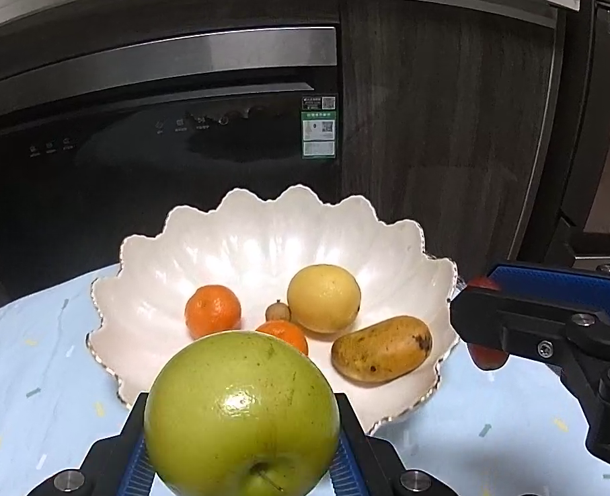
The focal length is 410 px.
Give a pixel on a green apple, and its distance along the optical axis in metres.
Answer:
(243,422), 0.076 metres

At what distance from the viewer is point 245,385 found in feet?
0.265

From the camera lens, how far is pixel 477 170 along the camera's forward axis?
1.859 ft

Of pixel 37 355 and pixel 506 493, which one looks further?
pixel 37 355

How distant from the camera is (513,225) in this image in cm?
62.8

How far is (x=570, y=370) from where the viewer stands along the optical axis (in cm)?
8.3

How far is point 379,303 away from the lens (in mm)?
362

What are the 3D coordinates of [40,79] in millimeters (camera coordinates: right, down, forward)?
(-324, -229, 417)

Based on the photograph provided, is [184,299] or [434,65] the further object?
[434,65]

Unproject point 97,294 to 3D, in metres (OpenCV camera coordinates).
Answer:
(-0.160, 0.034, 0.289)

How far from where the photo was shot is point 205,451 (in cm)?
7.3

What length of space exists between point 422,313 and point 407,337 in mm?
48

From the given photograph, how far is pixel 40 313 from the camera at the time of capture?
1.168ft

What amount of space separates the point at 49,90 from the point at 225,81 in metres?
0.228

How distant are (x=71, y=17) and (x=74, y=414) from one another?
1.453 feet

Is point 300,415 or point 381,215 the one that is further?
point 381,215

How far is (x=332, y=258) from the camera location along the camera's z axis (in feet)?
1.328

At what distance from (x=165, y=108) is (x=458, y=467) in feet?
1.596
